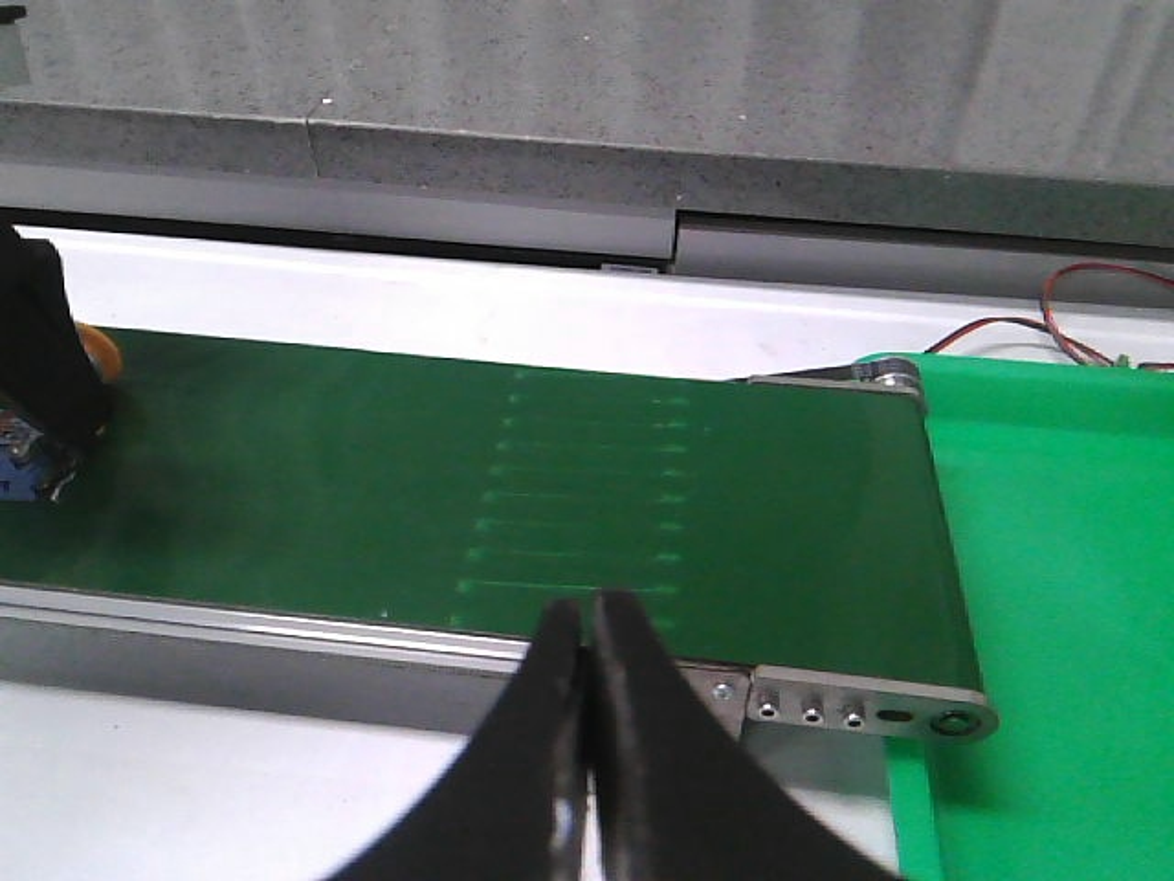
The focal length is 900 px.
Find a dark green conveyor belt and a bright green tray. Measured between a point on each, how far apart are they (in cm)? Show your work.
Dark green conveyor belt: at (290, 478), depth ≈ 37.0 cm
Bright green tray: at (1053, 457), depth ≈ 47.6 cm
Gap in the image plane ≈ 36.6 cm
Depth gap = 47.6 - 37.0 = 10.6 cm
Distance = sqrt(gap in the image plane^2 + depth gap^2) = sqrt(36.6^2 + 10.6^2) = 38.1 cm
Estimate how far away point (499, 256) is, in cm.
61.3
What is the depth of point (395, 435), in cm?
39.0
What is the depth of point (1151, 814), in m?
0.339
